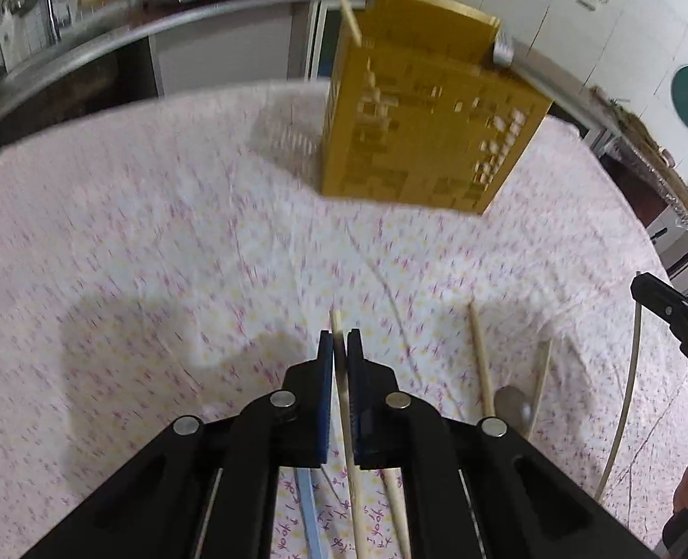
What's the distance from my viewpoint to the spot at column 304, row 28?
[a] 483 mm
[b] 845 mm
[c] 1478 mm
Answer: b
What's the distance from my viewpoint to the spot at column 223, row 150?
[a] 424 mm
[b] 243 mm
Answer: b
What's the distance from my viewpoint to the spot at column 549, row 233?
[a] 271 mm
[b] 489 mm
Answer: a
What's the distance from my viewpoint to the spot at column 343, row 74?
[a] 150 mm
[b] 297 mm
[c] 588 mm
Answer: a
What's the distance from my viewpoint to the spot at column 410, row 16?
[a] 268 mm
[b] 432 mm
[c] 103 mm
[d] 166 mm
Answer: d
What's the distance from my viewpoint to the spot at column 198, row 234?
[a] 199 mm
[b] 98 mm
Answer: a
